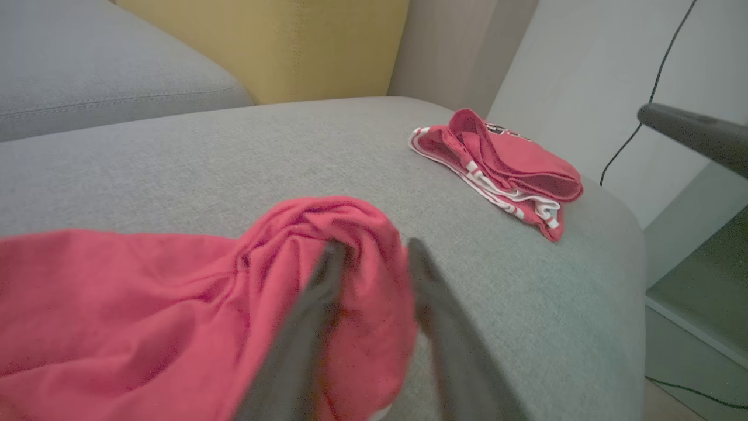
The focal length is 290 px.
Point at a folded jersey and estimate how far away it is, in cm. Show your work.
Pixel: (514, 158)
Endpoints: (481, 194), (518, 135)
Apparent span = √((518 − 481)² + (194 − 135)²) = 70 px
Actual span ≈ 7.0 cm
Distance = focal length × actual span ÷ apparent span = 290 × 7.0 ÷ 70 = 29.0 cm
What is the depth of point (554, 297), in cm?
21.0
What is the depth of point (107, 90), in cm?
38.3
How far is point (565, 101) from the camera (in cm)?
72.6
